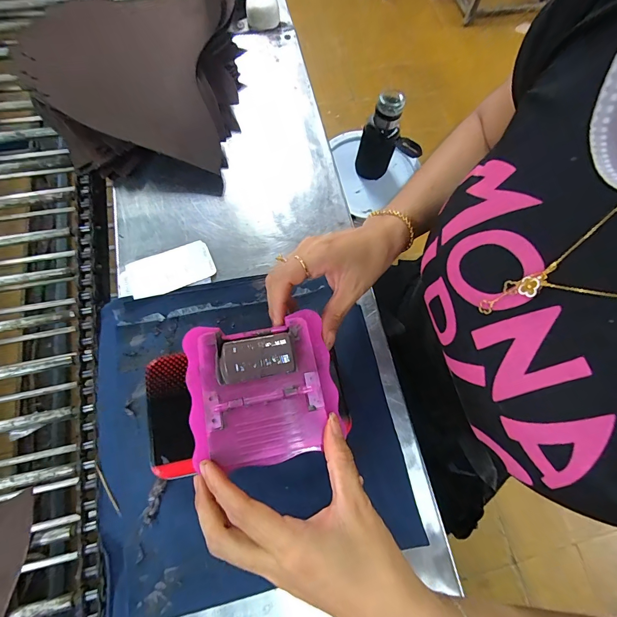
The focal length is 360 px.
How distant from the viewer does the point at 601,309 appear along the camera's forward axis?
7.03 inches

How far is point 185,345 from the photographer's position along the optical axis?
0.270 metres

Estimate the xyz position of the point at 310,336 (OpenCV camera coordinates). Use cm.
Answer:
(0.2, 2.2, 27.8)

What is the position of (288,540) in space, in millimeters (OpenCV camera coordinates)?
(-11, 132, 202)

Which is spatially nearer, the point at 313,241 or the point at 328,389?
the point at 328,389

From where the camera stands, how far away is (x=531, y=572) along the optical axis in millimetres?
1011

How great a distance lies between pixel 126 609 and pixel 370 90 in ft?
6.136

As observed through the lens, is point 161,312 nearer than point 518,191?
No

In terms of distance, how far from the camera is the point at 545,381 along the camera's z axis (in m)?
0.205

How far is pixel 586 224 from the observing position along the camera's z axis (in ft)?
0.599

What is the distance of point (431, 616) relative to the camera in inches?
7.99

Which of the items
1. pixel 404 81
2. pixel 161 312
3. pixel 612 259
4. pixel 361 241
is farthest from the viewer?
pixel 404 81

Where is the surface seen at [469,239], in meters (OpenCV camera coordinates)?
(0.110, -0.047, 0.242)

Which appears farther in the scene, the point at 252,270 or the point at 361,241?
the point at 252,270

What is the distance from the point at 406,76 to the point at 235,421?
1.973 meters

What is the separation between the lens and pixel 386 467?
0.354 meters

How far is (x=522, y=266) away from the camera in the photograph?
21.2cm

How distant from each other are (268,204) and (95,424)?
0.506 m

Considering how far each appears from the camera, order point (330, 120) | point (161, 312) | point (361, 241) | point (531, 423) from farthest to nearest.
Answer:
1. point (330, 120)
2. point (161, 312)
3. point (361, 241)
4. point (531, 423)

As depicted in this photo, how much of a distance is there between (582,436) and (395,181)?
907mm

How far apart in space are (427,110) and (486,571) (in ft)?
5.790

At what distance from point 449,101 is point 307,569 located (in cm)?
200.6

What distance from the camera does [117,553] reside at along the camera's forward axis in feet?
1.060
